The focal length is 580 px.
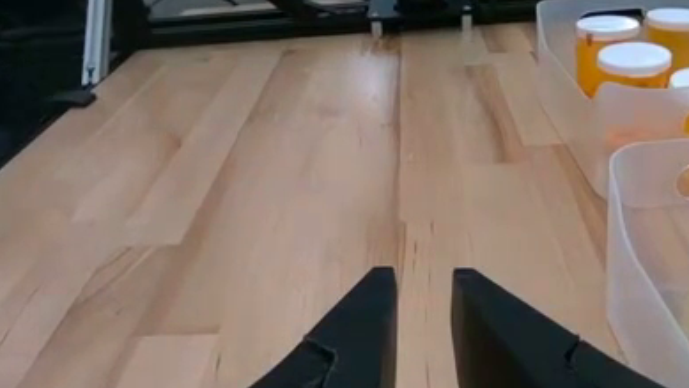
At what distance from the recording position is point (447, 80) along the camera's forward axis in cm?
54.3

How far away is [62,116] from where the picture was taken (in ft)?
1.87

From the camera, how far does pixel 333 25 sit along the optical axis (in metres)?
0.70

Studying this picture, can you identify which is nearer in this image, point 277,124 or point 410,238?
point 410,238

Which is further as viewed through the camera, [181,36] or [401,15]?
[181,36]

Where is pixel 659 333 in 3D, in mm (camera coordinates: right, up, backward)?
(118, -53, -209)

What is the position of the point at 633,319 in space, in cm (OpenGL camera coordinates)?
(12.4, -5.4, -24.1)

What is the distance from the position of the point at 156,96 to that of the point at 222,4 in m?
0.27

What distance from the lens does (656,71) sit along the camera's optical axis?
0.35 m

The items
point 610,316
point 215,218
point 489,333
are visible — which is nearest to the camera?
point 489,333

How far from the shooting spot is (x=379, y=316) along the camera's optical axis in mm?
83

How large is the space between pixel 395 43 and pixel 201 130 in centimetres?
26.0

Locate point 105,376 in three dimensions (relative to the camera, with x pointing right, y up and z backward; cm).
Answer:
(-11.4, -8.7, -28.0)

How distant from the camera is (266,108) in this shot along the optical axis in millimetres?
535

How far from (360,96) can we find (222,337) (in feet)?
0.99

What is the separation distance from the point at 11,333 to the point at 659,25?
0.47m

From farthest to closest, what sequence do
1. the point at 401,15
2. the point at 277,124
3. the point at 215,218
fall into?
the point at 401,15
the point at 277,124
the point at 215,218

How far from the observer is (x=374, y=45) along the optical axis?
65.3 centimetres

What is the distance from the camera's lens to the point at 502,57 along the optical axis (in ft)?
1.91

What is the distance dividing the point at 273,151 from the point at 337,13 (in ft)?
0.97

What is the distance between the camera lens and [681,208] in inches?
13.35

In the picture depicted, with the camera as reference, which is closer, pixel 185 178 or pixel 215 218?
pixel 215 218

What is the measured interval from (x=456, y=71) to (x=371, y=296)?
0.50 m
